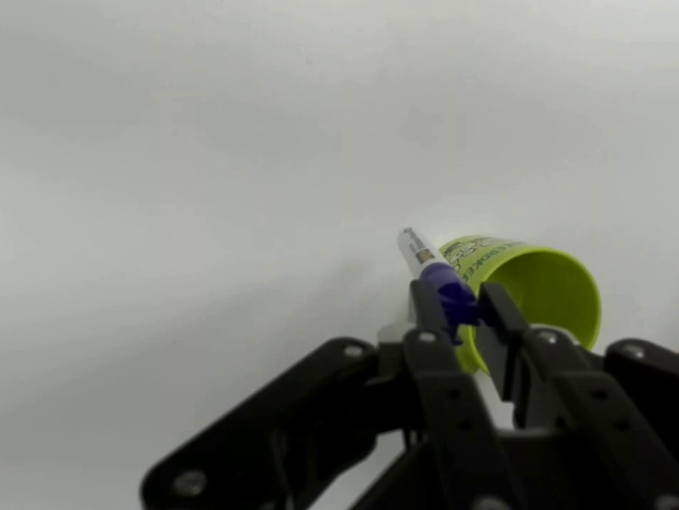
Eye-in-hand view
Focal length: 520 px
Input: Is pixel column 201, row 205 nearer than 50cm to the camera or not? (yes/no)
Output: Yes
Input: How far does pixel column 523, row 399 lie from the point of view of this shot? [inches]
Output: 4.9in
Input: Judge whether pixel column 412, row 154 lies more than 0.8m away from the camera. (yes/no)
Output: No
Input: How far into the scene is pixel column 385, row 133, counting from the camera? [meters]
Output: 0.366m
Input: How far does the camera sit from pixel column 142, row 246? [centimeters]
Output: 34.9cm
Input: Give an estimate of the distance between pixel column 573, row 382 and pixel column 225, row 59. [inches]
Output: 12.2in
